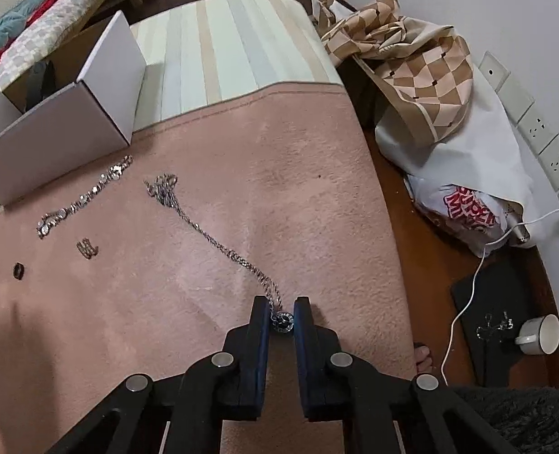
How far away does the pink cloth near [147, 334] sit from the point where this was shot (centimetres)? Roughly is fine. 13 centimetres
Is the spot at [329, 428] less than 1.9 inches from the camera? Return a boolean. false
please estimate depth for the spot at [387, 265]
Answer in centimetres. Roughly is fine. 14 centimetres
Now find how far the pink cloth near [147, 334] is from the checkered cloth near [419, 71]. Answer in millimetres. 681 millimetres
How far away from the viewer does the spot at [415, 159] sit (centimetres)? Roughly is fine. 55 centimetres
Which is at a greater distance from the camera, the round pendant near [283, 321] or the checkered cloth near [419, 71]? the checkered cloth
